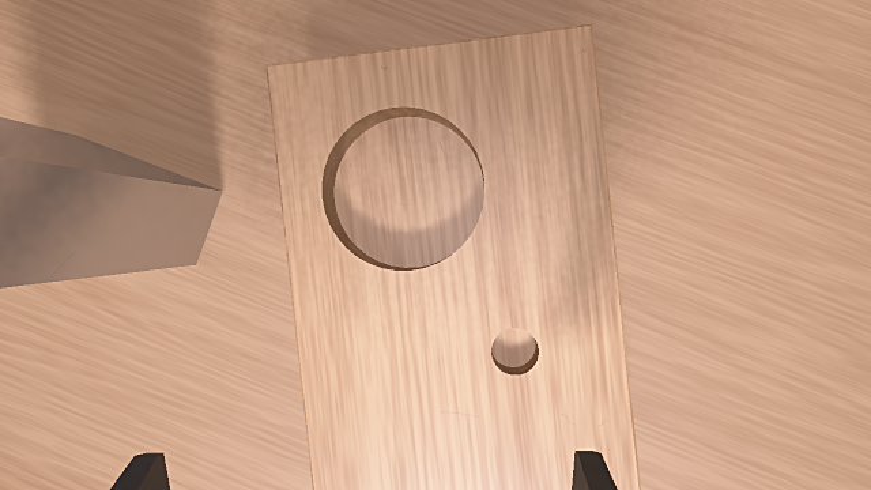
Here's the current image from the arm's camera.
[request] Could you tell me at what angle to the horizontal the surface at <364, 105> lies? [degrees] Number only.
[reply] 0
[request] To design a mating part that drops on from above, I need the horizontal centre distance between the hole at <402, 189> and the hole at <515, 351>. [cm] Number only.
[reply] 3.9
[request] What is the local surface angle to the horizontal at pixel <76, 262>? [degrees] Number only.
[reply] 90
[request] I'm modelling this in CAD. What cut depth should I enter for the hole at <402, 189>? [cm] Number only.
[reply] 1.2
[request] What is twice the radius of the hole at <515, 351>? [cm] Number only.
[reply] 0.9
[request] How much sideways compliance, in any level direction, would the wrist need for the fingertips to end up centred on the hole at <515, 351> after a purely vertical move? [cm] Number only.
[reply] 2.7
